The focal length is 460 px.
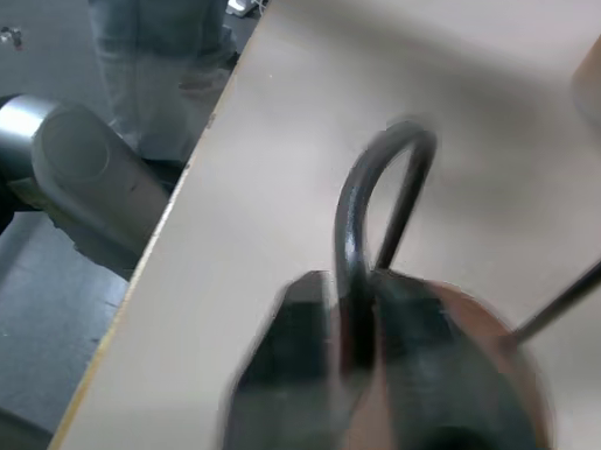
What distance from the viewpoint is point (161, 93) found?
2.755 ft

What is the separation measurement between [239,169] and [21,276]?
85.8 cm

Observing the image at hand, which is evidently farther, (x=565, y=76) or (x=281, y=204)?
(x=565, y=76)

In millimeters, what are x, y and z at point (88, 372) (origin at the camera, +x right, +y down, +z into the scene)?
(-89, 62, 192)

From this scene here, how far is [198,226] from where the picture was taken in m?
0.23

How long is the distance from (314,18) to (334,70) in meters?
0.05

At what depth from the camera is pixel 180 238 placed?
0.22m

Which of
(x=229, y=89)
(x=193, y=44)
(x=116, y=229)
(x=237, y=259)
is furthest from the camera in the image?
(x=193, y=44)

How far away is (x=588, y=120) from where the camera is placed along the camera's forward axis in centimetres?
30.9

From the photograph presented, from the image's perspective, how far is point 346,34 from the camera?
0.32 m

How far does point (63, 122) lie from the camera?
1.170 ft

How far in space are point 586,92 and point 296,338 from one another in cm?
31.5

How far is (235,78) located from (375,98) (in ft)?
0.28

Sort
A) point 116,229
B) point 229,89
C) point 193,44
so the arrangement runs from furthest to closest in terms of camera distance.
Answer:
point 193,44
point 116,229
point 229,89

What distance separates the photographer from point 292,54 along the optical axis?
0.30m

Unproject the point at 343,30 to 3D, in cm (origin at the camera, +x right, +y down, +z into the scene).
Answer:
(2.9, -13.2, 31.8)

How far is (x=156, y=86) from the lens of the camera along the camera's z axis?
2.702 feet

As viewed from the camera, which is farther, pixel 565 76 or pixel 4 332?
pixel 4 332

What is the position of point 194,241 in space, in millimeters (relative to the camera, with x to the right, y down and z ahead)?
(-51, 8, 223)

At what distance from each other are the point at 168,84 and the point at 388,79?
2.053 feet

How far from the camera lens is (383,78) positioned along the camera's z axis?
29.7 cm

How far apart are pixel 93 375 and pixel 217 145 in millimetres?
131

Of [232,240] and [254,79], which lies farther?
[254,79]
